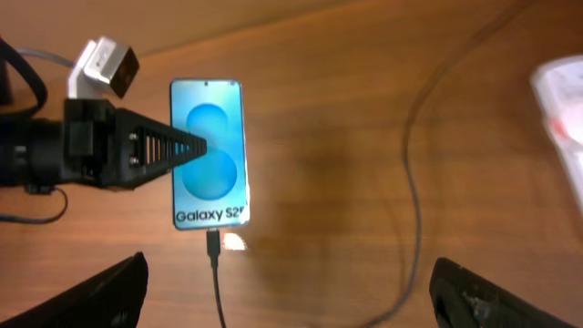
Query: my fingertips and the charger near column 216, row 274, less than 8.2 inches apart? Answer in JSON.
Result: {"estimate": false}
